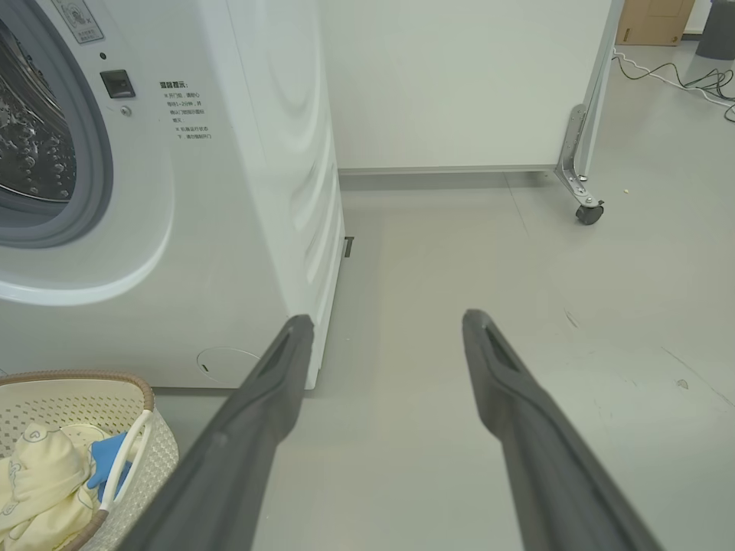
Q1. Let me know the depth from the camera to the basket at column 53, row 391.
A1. Depth: 532 millimeters.

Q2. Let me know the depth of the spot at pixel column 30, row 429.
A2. Depth: 463 millimeters.

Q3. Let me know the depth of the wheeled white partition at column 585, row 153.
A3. Depth: 973 millimeters.

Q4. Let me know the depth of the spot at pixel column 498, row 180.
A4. Depth: 1082 millimeters.

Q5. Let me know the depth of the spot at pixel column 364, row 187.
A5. Depth: 1110 millimeters.

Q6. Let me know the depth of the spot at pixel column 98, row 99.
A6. Depth: 330 millimeters.

